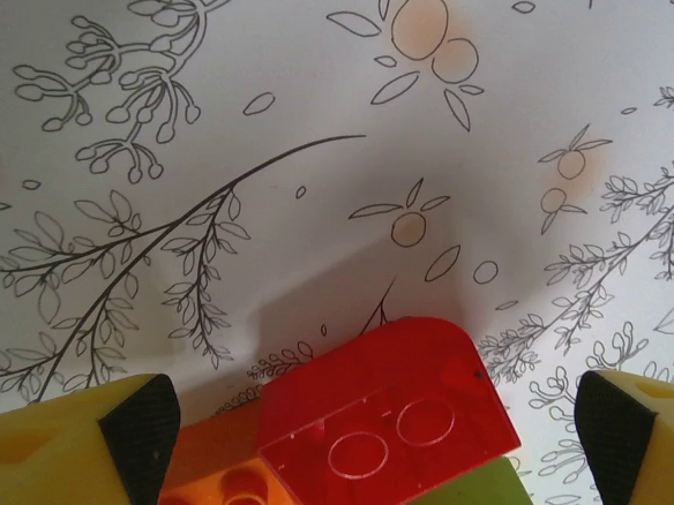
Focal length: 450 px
Suppose an object were set at the exact midpoint of the orange lego at (x=216, y=485) and the red lego at (x=387, y=405). Would it show up left of the orange lego at (x=216, y=485) in the image? Answer: no
Going from the bottom of the image toward the top, which do you get to later: the orange lego at (x=216, y=485) or the red lego at (x=387, y=405)? Answer: the red lego
A hand sweeping in sideways from the right side of the frame would come level with which one first, the orange lego at (x=216, y=485) or the red lego at (x=387, y=405)? Answer: the red lego
For a loop over y counting up from 0 in top-left-origin pixel coordinates, which is reached first, the orange lego at (x=216, y=485) or the red lego at (x=387, y=405)? Answer: the red lego
